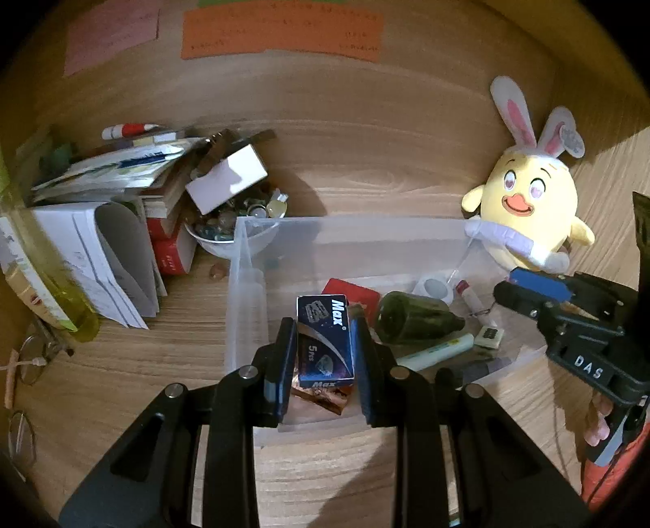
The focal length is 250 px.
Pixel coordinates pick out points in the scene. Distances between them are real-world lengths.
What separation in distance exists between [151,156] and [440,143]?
329 millimetres

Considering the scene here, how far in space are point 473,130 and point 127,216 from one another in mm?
410

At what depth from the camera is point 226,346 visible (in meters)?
0.115

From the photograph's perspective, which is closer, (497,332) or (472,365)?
(472,365)

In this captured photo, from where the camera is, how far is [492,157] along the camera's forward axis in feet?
0.990

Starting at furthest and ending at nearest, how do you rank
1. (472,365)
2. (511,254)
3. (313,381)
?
(511,254) → (472,365) → (313,381)

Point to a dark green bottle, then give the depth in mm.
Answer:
(410, 319), 174 mm

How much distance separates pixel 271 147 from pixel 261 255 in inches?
5.16

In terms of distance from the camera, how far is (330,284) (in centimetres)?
24.6

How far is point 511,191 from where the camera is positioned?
0.816 ft

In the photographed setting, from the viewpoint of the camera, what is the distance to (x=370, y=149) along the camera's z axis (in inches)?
11.01

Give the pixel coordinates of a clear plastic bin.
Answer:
[349, 221]

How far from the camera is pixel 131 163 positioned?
138 mm

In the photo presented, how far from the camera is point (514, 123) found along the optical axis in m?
0.233

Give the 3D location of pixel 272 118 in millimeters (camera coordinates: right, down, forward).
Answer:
(-57, -156, 235)

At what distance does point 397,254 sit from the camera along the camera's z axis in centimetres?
24.9

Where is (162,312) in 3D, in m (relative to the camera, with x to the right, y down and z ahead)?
(-0.160, 0.049, 0.205)

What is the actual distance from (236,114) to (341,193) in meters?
0.164
